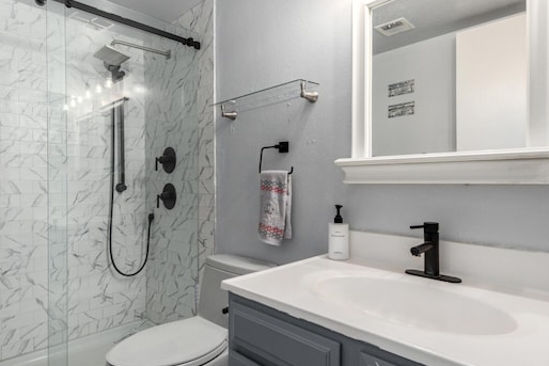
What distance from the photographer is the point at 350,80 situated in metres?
1.35

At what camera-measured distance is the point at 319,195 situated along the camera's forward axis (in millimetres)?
1453

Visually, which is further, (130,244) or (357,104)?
(130,244)

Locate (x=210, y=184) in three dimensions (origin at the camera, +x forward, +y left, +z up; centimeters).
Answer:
(199, 39, -1)

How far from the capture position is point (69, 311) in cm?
202

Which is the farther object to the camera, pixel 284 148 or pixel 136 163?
pixel 136 163

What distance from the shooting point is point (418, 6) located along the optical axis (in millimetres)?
1210

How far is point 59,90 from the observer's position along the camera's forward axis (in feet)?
5.38

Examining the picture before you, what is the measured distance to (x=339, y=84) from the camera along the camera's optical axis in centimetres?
138

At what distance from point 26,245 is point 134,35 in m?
1.44

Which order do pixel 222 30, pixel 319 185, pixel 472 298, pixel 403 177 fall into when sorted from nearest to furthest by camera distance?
1. pixel 472 298
2. pixel 403 177
3. pixel 319 185
4. pixel 222 30

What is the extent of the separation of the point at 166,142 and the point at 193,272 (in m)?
0.86

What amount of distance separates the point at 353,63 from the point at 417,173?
19.5 inches

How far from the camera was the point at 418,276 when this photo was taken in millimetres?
1086

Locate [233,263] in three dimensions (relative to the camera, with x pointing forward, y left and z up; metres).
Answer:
(1.62, 0.20, -0.39)

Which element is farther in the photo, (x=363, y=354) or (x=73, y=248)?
(x=73, y=248)

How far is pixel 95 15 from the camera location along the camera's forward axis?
68.1 inches

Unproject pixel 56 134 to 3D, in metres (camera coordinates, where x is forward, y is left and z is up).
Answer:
(1.69, 1.17, 0.26)

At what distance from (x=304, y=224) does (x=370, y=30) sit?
0.83 m

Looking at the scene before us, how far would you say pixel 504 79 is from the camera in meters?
1.02

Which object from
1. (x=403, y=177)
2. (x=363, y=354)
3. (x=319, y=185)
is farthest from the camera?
(x=319, y=185)

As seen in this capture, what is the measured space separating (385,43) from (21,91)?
205cm

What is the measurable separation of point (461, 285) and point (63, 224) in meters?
1.81
